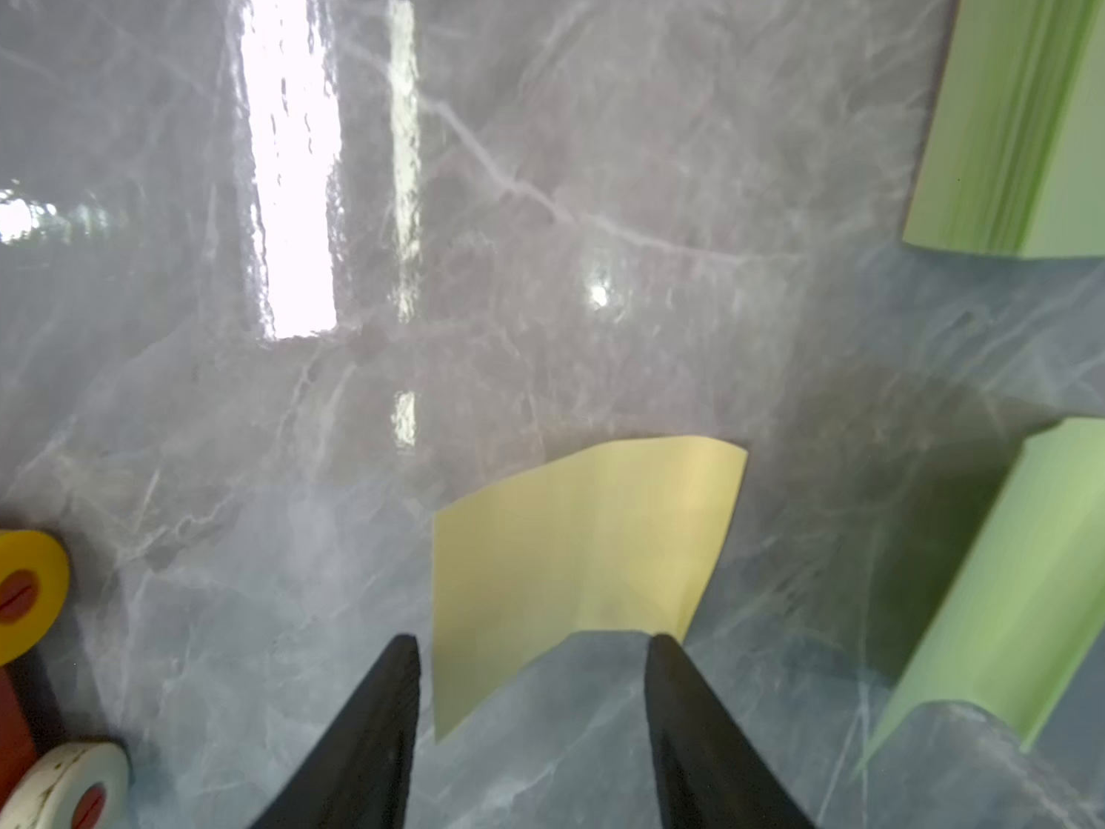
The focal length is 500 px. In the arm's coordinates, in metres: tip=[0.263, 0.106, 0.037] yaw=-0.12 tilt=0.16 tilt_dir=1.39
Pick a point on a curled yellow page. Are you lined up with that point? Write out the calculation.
Curled yellow page: pixel (583, 546)
Spot straight below the gripper: (533, 556)
Error right in the picture ≈ 0.012 m
Error up in the picture ≈ 0.004 m
Picture right, in the arm's axes = (cos(yaw), sin(yaw)) = (cos(-0.12), sin(-0.12)) = (0.993, -0.120)
Picture up, in the arm's axes = (-sin(yaw), cos(yaw)) = (0.120, 0.993)
Move = error right × picture right + error up × picture up = 0.012 × (0.993, -0.120) + 0.004 × (0.120, 0.993) = (0.012, 0.003) m
Goal = tip + move = (0.263, 0.106) + (0.012, 0.003) = (0.275, 0.109) m
Distance to move = √(0.012² + 0.003²) = 0.012 m
Lined up (within 0.02 m)? 0.012 < 0.02, so yes
